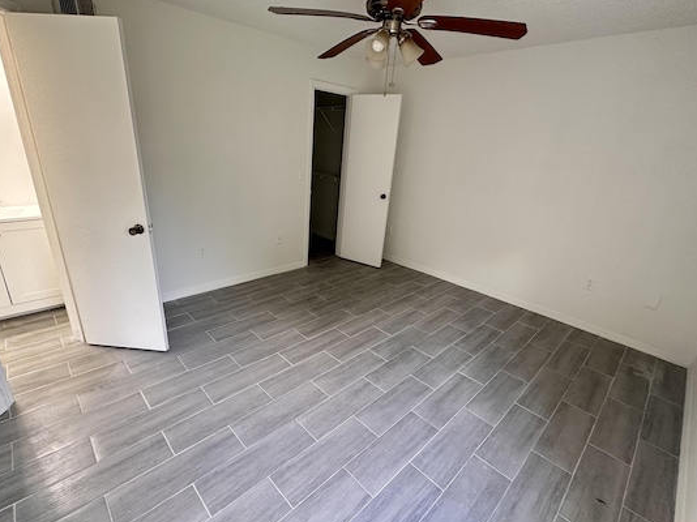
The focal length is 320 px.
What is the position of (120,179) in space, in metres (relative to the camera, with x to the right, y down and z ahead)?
(-1.47, -0.52, 1.97)

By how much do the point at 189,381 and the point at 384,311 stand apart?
187 centimetres

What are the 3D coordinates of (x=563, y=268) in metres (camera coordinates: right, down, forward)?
(2.11, 0.08, 3.30)

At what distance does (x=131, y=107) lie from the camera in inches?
74.5

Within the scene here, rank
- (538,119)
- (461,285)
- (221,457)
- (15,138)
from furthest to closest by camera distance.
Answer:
(461,285) > (538,119) > (15,138) > (221,457)

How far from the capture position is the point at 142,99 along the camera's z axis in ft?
8.23

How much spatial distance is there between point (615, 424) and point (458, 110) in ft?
10.5

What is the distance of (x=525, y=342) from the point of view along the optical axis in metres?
2.93

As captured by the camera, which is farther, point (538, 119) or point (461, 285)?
point (461, 285)

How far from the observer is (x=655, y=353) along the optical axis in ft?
9.54

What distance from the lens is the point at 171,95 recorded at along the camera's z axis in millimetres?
2635

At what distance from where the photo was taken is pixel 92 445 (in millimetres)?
1565

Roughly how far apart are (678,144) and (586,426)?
7.36 ft

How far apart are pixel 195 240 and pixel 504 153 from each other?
3.30 meters

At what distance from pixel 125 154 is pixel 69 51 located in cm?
58

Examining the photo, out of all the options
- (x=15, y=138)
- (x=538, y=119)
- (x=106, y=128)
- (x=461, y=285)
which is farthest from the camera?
(x=461, y=285)

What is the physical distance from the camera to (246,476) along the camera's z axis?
59.5 inches

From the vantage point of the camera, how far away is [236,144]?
3.15 m

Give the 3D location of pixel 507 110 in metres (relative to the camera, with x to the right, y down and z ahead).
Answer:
(1.59, -1.52, 3.38)

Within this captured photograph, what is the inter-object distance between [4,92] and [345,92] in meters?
3.18

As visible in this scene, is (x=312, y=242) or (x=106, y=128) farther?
(x=312, y=242)

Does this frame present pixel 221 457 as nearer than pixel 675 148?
Yes

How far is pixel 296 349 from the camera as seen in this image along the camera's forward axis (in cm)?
251
